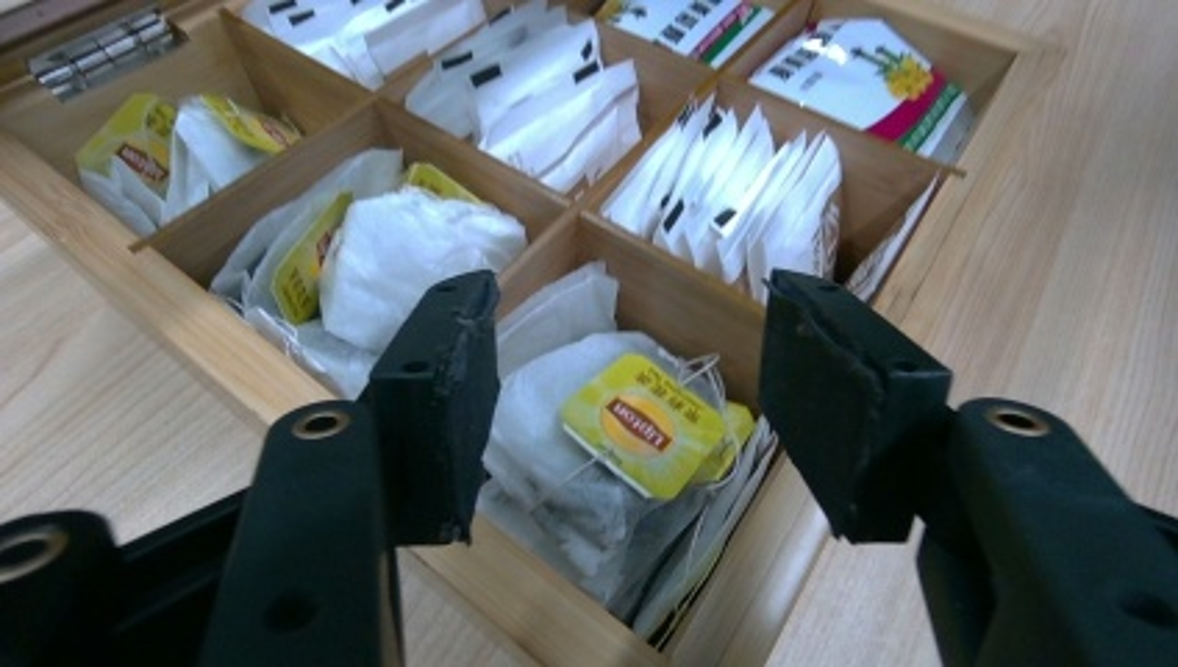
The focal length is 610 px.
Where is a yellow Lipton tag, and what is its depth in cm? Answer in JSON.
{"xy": [634, 418], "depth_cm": 12.4}
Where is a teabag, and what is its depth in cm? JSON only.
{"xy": [415, 240], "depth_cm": 14.2}
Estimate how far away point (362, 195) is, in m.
0.150
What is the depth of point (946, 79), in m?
0.201
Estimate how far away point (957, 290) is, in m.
0.227
